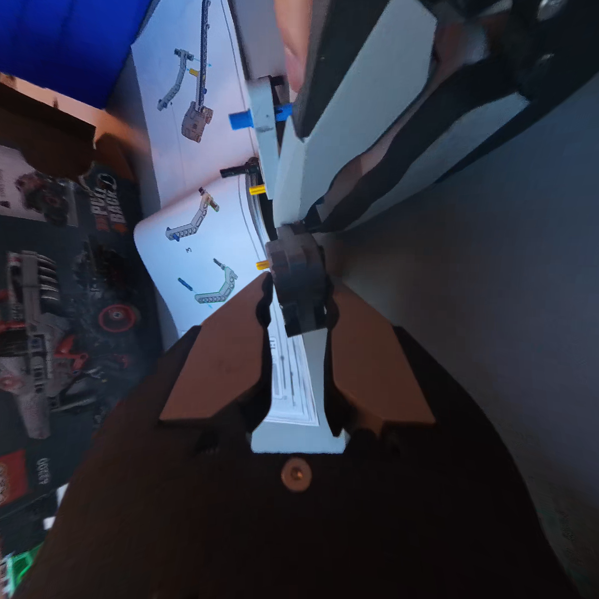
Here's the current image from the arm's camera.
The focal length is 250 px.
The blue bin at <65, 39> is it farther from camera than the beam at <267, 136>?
yes
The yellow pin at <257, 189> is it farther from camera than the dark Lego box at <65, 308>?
no
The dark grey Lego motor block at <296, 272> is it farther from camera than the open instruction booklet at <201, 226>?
no
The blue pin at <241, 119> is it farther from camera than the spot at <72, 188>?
no
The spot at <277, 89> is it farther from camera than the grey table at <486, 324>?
yes
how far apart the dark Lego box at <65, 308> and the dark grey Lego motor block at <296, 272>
20.9cm
